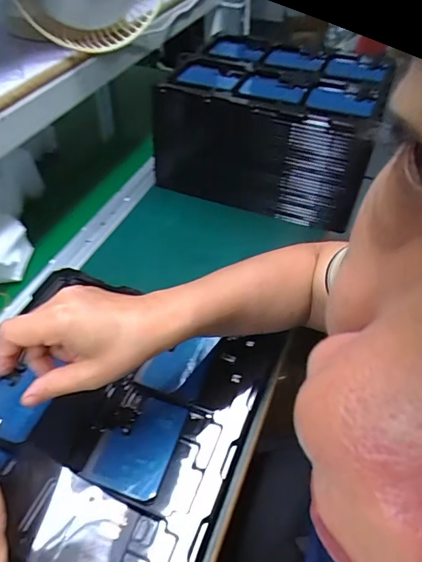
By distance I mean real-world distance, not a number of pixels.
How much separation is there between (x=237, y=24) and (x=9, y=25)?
0.523m

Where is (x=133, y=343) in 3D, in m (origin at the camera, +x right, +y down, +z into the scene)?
(-0.058, 0.048, 0.336)

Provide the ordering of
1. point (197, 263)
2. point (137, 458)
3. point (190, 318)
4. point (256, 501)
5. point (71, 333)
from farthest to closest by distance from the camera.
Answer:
point (197, 263), point (256, 501), point (137, 458), point (190, 318), point (71, 333)

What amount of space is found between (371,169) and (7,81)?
1.543 feet

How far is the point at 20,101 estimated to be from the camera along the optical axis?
486 mm

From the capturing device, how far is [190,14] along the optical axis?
0.793 m

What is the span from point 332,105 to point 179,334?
43.8cm

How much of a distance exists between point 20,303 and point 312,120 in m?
0.434

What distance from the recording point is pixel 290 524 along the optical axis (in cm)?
48.4

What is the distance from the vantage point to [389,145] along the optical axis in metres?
0.609

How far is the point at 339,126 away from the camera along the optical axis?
0.581 m

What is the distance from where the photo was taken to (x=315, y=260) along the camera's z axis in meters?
0.451

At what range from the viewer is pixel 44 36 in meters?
0.528

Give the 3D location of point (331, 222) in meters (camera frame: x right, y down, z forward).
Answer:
(0.185, -0.089, 0.682)

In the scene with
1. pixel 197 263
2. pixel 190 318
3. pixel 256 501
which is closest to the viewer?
pixel 190 318

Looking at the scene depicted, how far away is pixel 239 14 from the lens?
3.080ft

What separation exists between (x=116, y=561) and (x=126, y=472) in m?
0.067

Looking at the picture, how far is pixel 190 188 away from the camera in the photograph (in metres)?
0.729

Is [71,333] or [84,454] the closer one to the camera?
[71,333]

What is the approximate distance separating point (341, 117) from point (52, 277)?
16.69 inches

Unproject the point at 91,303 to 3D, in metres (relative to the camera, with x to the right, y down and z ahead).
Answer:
(-0.090, 0.017, 0.335)

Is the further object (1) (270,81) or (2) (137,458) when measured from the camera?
(1) (270,81)

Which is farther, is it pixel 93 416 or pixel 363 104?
pixel 363 104
